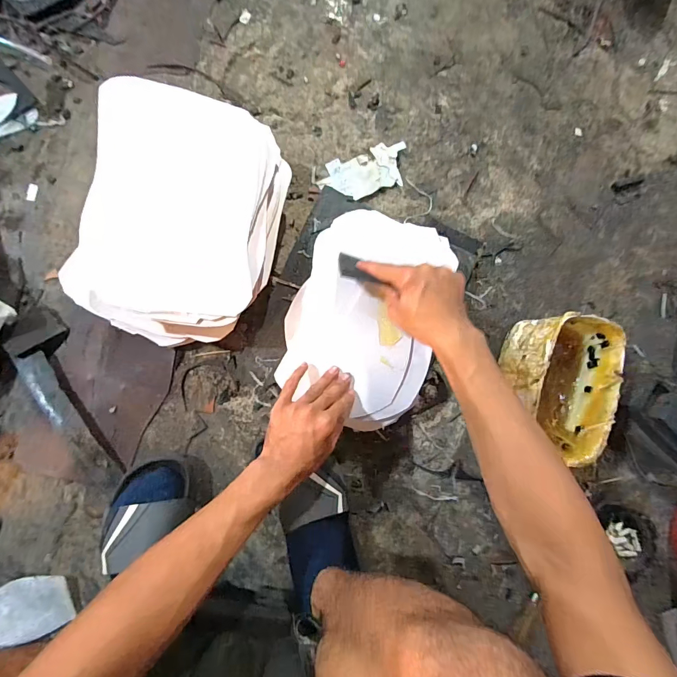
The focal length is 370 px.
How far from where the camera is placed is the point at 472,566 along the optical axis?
584mm

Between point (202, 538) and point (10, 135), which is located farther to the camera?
point (10, 135)

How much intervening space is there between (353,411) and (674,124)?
0.802 m

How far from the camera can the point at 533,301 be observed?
62.3cm

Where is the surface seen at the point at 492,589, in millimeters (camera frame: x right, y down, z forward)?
(242, 394, 577)

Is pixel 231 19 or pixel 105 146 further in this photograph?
pixel 231 19

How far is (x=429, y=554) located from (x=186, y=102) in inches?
28.59

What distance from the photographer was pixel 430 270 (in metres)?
0.409

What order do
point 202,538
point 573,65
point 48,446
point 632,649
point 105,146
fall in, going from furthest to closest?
1. point 573,65
2. point 48,446
3. point 105,146
4. point 202,538
5. point 632,649

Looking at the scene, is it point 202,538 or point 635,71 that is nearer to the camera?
point 202,538

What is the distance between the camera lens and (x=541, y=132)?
0.631 metres

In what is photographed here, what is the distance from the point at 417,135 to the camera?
0.599 meters

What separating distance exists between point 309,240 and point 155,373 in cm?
29.3

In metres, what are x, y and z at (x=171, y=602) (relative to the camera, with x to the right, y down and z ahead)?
(-0.140, 0.222, 0.309)

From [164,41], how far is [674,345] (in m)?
0.977

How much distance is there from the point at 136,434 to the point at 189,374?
4.26 inches

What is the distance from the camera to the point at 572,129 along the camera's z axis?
64.6 cm

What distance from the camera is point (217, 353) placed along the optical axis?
54.1cm

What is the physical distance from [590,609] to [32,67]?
91.6 centimetres

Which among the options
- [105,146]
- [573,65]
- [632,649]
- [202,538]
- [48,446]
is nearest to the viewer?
[632,649]

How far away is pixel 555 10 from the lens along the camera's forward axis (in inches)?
25.50

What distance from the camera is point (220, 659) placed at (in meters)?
0.394

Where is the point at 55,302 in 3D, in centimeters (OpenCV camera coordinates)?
(-40.9, -5.1, 53.2)
